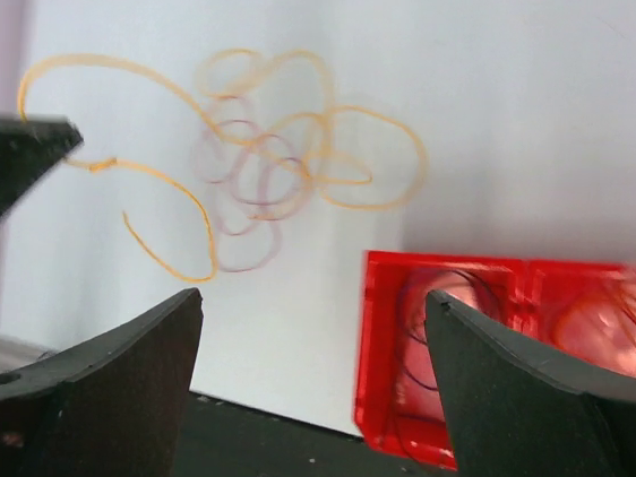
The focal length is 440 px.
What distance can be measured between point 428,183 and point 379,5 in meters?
0.20

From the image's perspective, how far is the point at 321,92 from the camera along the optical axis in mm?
484

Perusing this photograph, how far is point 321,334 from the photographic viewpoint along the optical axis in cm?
46.2

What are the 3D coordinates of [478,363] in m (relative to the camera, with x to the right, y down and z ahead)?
(0.036, 0.028, 0.099)

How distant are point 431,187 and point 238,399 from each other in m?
0.32

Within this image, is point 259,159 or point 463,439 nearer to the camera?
point 463,439

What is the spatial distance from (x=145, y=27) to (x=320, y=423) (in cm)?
57.7

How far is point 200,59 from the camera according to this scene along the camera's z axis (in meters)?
0.57

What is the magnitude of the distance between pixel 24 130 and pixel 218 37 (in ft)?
1.31

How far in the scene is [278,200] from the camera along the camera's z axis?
50.0cm

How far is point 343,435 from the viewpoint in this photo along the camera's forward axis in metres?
0.44

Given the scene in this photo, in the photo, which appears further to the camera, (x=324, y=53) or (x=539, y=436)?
(x=324, y=53)

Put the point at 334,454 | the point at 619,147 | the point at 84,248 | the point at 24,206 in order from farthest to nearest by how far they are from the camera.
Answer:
the point at 24,206 > the point at 84,248 > the point at 334,454 > the point at 619,147

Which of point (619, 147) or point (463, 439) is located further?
point (619, 147)

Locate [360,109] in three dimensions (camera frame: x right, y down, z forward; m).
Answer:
(0.044, -0.135, 0.462)

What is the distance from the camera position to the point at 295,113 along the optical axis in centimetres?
49.8

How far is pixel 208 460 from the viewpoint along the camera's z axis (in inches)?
20.17

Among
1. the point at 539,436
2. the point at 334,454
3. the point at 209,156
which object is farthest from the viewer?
the point at 209,156

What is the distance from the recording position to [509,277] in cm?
31.2

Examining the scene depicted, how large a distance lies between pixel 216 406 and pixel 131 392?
18.19 inches

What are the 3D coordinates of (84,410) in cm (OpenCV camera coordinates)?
(-3.9, 2.9, 7.3)

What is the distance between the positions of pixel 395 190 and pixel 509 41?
0.549 feet

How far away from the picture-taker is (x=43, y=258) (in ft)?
2.28
